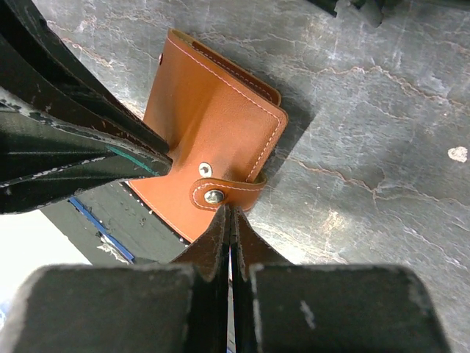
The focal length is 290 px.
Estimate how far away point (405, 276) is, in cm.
3.3
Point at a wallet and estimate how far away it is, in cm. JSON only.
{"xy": [208, 125], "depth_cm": 14.6}
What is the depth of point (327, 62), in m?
0.128
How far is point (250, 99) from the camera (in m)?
0.129
